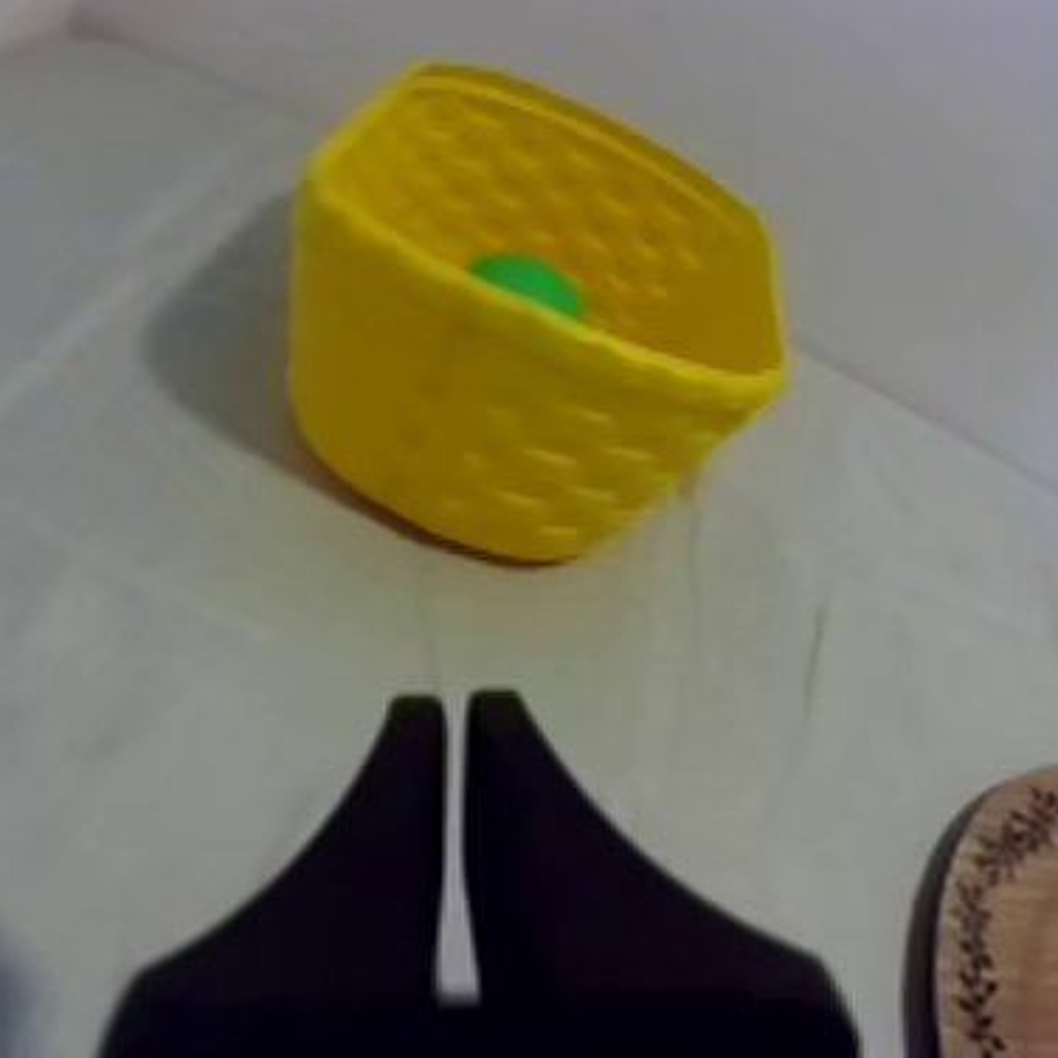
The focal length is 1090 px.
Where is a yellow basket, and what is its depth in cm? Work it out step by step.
Position in the image: (505, 417)
Edges: (296, 198), (718, 440)
Apparent span = sqrt((718 - 296)**2 + (440 - 198)**2) = 486 px
Real span ~ 17.7 cm
Depth = focal length * real span / apparent span = 1090 * 17.7 / 486 = 39.7 cm
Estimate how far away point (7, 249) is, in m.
0.496
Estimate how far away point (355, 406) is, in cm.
40.7
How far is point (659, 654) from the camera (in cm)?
43.9
